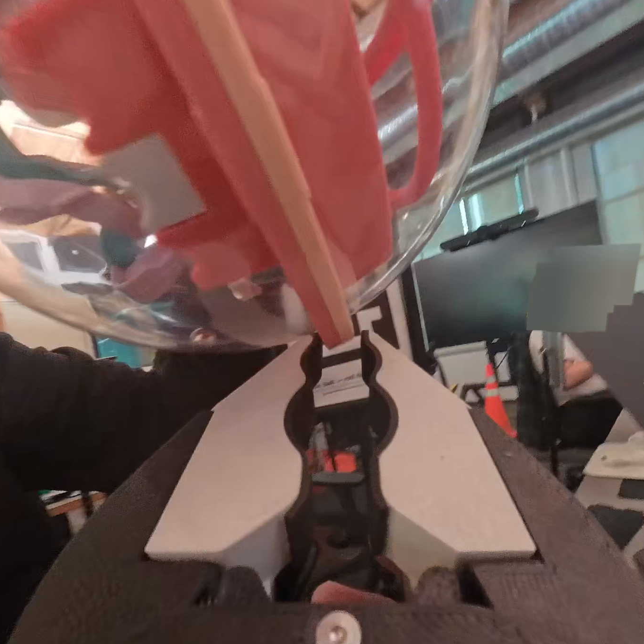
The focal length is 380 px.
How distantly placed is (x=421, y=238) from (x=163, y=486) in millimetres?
91

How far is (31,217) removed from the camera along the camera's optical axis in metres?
0.080

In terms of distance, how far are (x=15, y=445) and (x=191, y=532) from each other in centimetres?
37.6

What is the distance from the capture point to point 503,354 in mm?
3641

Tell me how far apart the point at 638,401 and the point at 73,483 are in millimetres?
828

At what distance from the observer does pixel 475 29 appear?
8.2cm

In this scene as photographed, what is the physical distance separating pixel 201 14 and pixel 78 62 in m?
0.018

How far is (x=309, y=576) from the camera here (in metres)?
1.432

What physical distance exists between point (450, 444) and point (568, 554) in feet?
0.095

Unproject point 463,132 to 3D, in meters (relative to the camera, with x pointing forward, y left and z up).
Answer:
(0.092, -0.033, 0.042)

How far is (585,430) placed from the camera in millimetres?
1740

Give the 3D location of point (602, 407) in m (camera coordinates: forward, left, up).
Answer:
(1.668, -1.313, -0.412)

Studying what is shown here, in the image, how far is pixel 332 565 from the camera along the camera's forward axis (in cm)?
158.8

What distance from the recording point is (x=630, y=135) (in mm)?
4070

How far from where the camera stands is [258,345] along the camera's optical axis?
0.375ft

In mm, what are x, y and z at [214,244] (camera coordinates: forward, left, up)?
(72, 19, 13)

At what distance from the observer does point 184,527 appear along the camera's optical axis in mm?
64
